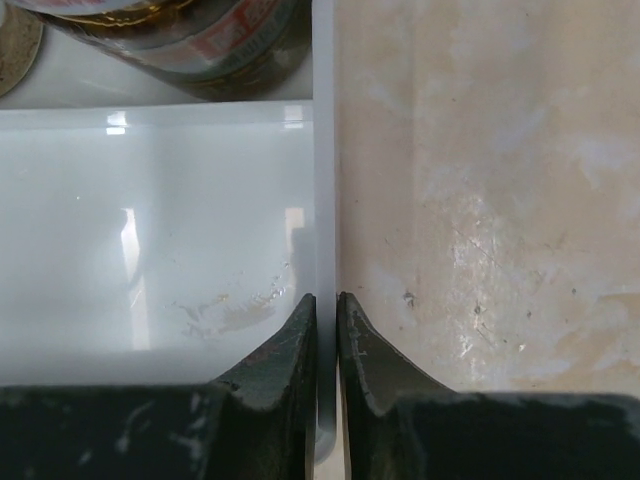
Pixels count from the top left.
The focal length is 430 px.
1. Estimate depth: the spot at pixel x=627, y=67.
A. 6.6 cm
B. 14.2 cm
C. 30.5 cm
B
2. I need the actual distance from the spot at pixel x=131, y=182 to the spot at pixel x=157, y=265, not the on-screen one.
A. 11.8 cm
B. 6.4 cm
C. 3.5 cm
C
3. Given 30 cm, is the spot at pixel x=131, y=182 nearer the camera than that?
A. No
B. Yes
B
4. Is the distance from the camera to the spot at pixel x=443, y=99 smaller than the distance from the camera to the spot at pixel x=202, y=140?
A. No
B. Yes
B
